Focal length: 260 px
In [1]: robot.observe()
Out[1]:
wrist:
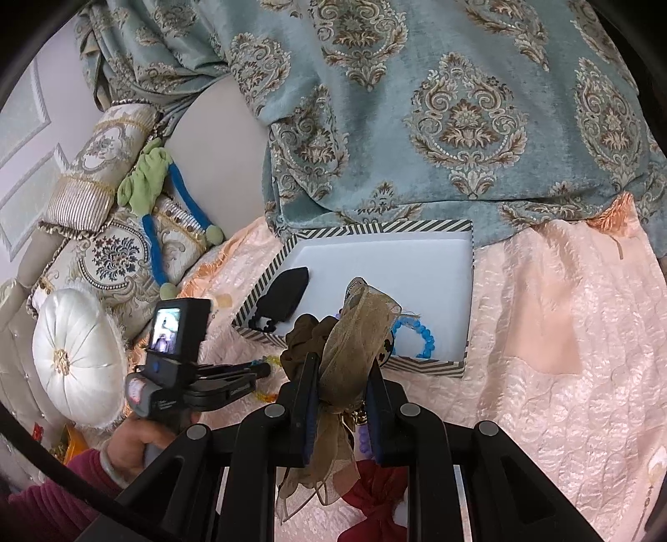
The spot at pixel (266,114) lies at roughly 41.8 centimetres from the camera.
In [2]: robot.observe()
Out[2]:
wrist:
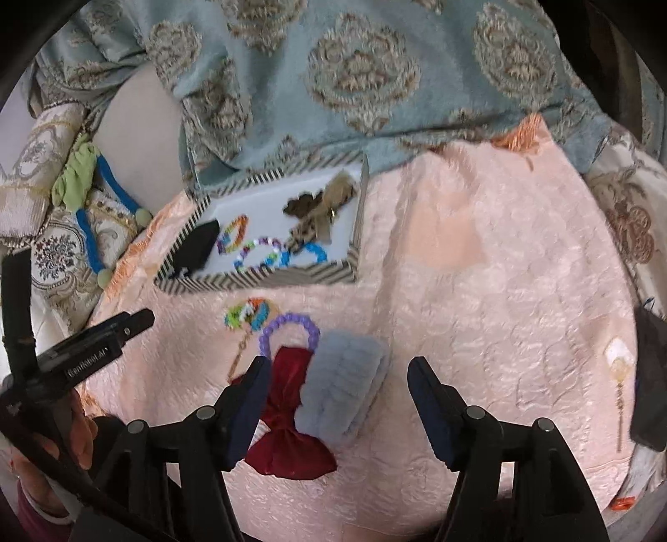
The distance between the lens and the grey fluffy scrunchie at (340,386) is 16.1 centimetres.
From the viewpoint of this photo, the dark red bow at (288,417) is 17.6 centimetres away.
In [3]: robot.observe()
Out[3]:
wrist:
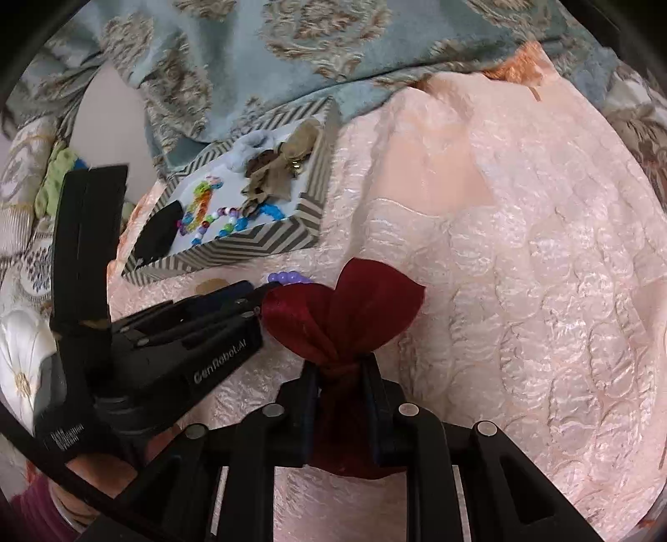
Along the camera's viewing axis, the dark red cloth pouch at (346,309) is 11.9 centimetres out.
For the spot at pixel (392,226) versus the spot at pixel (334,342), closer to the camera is the spot at pixel (334,342).
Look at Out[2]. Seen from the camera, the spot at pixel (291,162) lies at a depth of 43.2 centimetres.
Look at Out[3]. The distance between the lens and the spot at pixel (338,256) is 17.8 centimetres.
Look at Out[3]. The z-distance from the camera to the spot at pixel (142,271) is 25.6 centimetres.
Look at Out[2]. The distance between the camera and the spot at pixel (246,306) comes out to 27.5 centimetres.
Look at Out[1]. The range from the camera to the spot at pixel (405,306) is 31.6 centimetres.
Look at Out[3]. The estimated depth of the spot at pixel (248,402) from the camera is 15.1 centimetres.
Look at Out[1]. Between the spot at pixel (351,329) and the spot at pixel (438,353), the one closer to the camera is the spot at pixel (351,329).
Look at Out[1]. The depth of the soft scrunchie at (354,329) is 11.2 centimetres.
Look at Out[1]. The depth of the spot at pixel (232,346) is 38.4 centimetres.
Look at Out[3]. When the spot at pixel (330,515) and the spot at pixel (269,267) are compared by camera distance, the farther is the spot at pixel (269,267).
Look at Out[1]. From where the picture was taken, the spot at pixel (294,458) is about 6.5 centimetres away.
